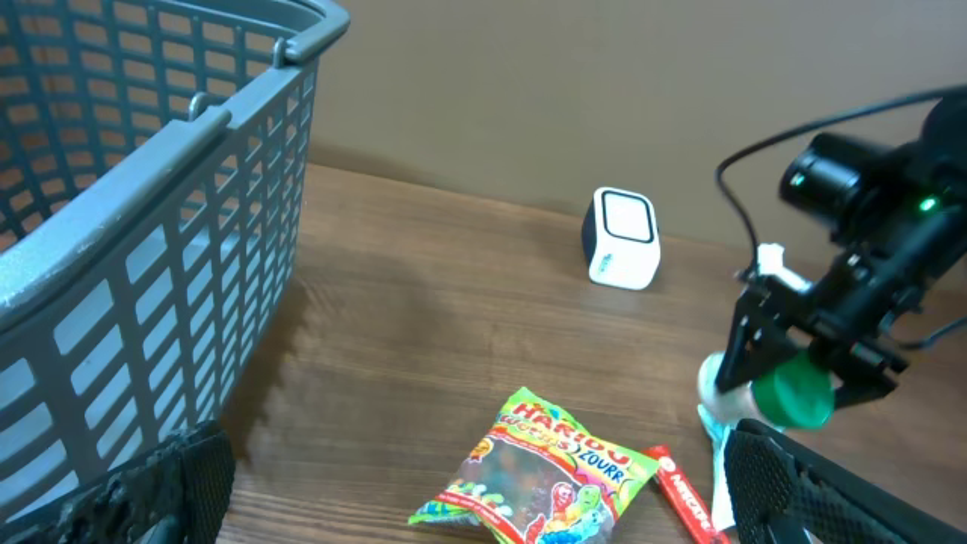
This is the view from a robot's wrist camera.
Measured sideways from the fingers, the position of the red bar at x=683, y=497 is 170 mm right.
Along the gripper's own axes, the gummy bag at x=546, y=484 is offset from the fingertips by 46 mm right, 230 mm down and 187 mm forward.
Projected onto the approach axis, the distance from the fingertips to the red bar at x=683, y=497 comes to 219 mm.
